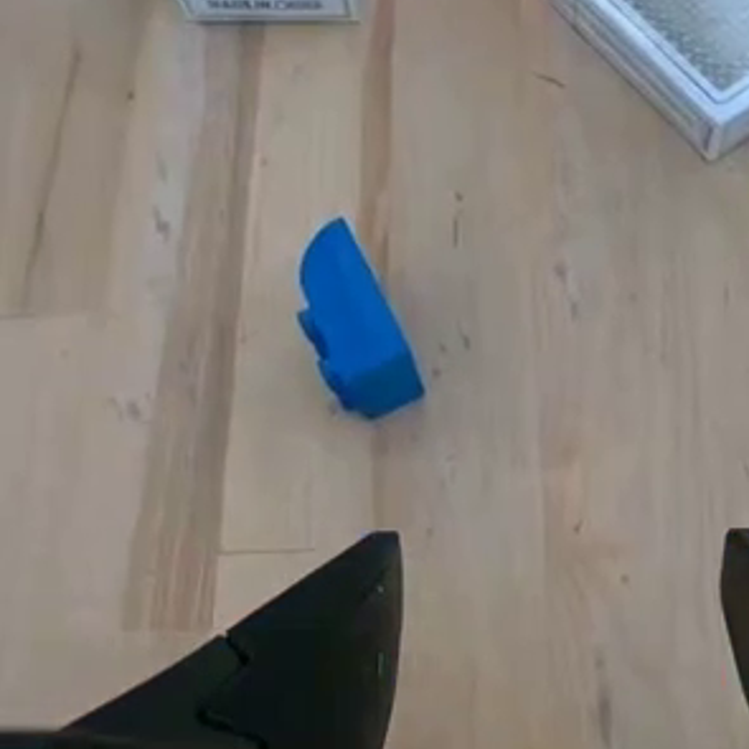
- Width of the blue brick near column 351, row 326 please. Answer in millimetres. Leave out the unit.
= 23
- What is the real-world size of the blue brick near column 351, row 326 at its longest in millimetres? Leave out the unit.
= 52
- Please tell me the depth of the blue brick near column 351, row 326 as seen from the camera. Answer in millimetres. Leave out the unit.
= 220
